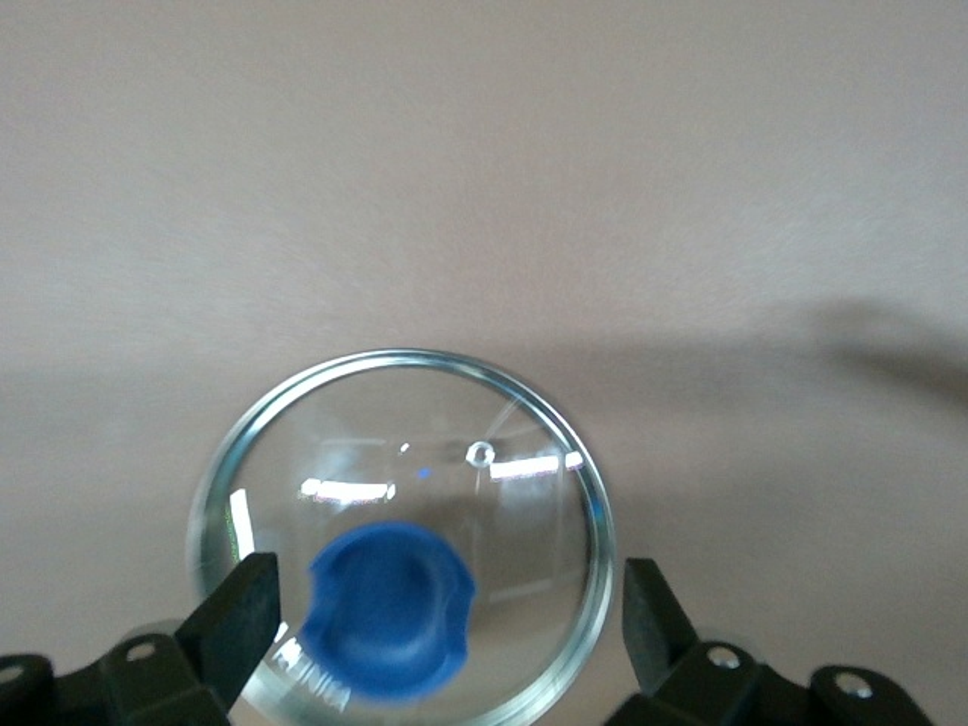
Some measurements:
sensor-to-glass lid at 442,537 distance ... 9.7 inches
